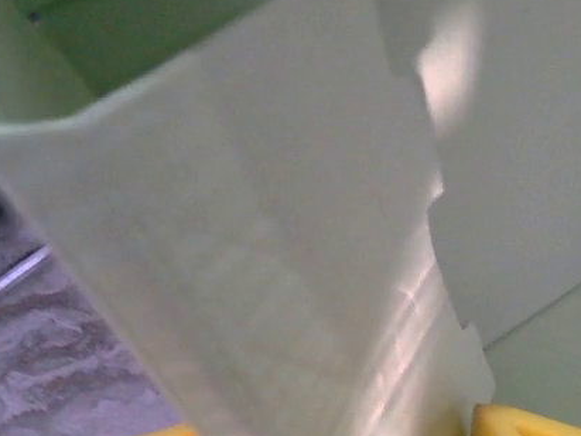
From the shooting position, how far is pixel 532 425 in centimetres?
7.7

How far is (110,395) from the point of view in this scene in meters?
0.283

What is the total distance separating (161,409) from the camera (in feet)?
0.914

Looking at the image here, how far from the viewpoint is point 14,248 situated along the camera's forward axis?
0.317 m

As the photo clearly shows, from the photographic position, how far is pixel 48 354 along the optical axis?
29.3 centimetres

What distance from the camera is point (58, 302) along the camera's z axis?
30.4cm

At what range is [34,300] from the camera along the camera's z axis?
0.305m

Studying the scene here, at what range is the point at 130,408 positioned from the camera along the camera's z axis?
280 millimetres
